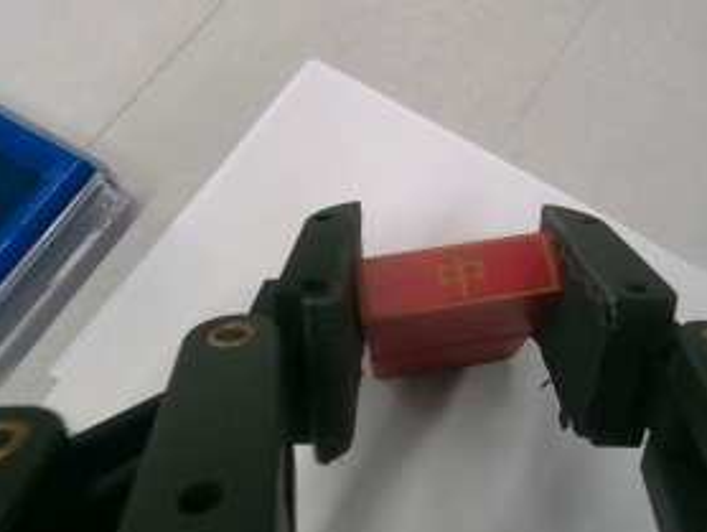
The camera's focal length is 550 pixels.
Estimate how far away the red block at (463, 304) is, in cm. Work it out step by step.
Actual size ≈ 3.4 cm
Opposite edges: (362, 320), (558, 291)
Size in the image = √((558 − 362)² + (320 − 291)²) = 198 px
Depth = focal length × actual size / size in the image = 550 × 3.4 / 198 = 9.4 cm
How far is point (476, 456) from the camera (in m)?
0.12
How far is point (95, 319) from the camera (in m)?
0.13
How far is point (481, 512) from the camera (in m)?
0.12
